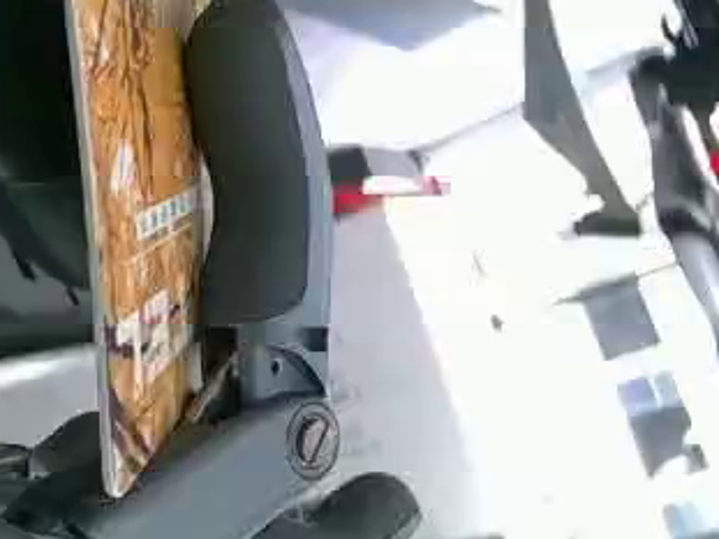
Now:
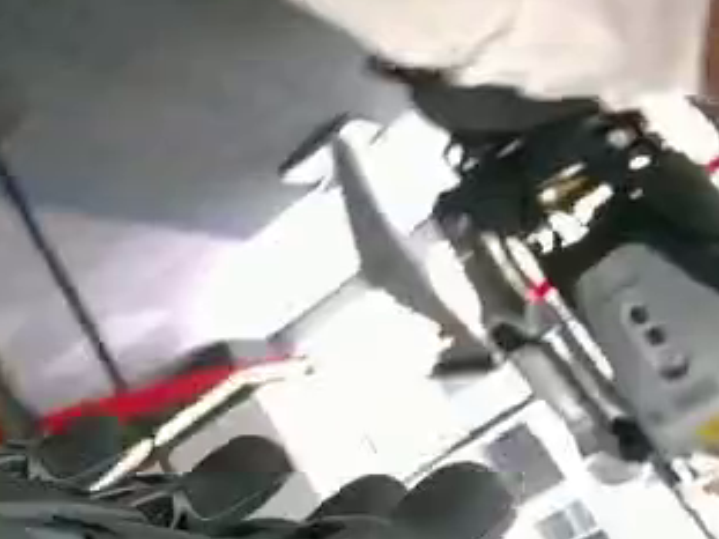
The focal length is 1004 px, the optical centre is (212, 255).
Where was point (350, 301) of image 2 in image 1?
[495, 130]
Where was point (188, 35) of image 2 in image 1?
out of view
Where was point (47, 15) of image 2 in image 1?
out of view
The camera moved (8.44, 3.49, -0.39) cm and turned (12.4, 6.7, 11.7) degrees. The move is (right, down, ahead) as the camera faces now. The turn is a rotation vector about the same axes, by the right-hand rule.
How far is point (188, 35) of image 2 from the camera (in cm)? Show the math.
In image 1: out of view, so can't triangulate
Depth ≈ 264.6 cm
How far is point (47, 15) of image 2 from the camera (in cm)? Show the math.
In image 1: out of view, so can't triangulate
Depth ≈ 220.9 cm
